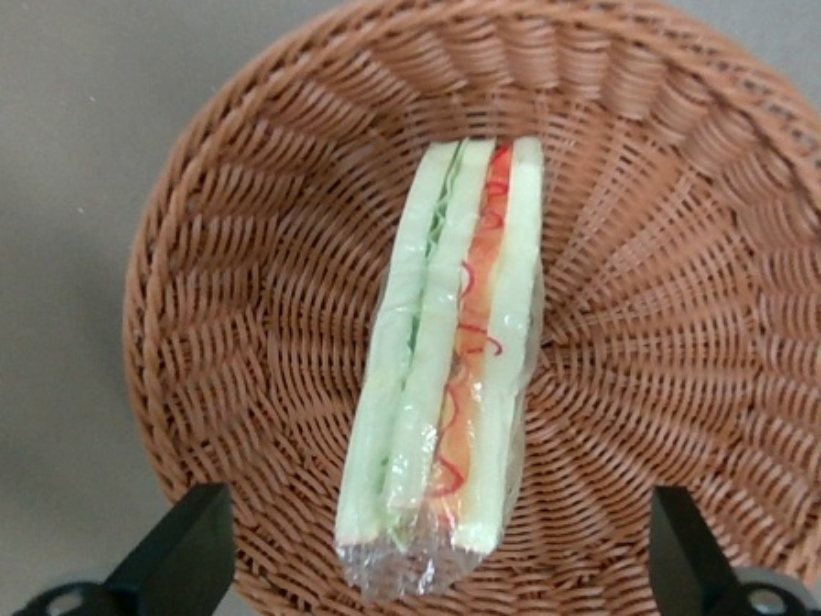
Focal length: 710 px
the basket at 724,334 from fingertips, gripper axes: 11 cm right, 0 cm up, 14 cm forward
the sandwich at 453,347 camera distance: 22 cm
